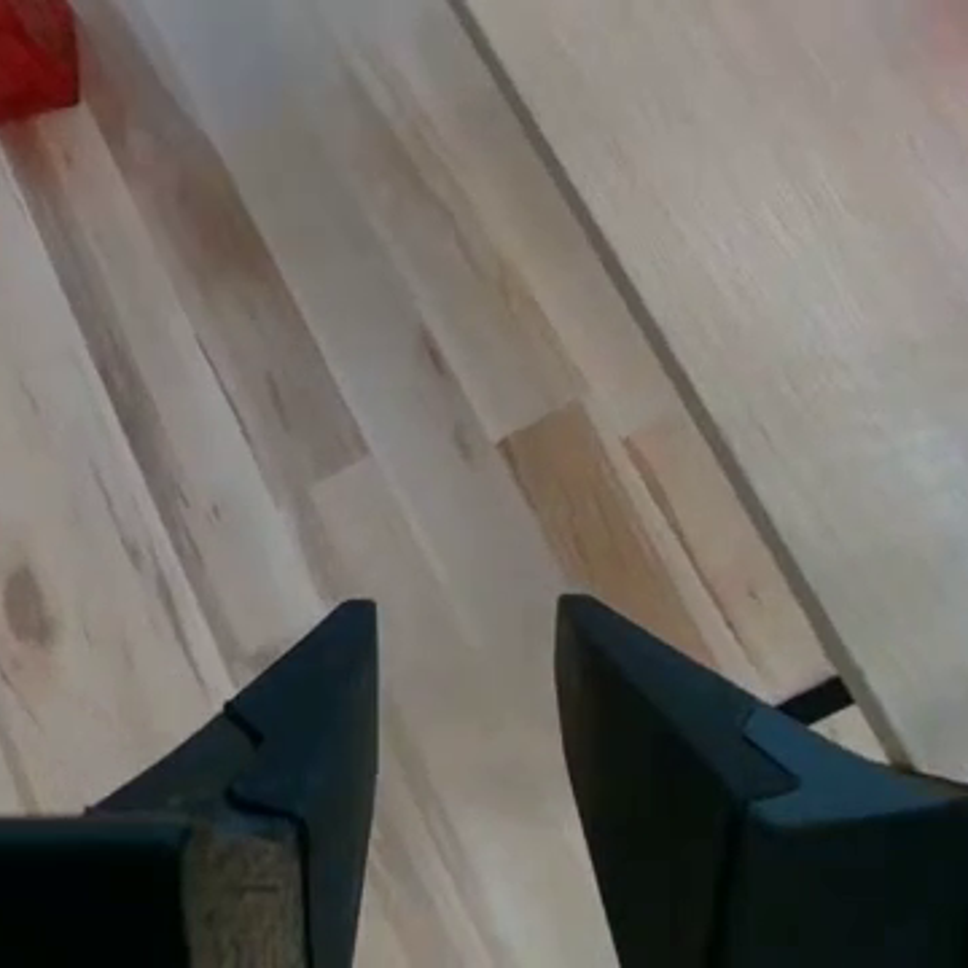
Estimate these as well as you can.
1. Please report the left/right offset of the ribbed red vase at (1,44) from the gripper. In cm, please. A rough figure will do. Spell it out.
Left: seventeen centimetres.
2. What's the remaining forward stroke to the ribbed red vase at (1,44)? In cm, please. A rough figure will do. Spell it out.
Thirty-one centimetres.
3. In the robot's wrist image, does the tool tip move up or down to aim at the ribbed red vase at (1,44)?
Up.
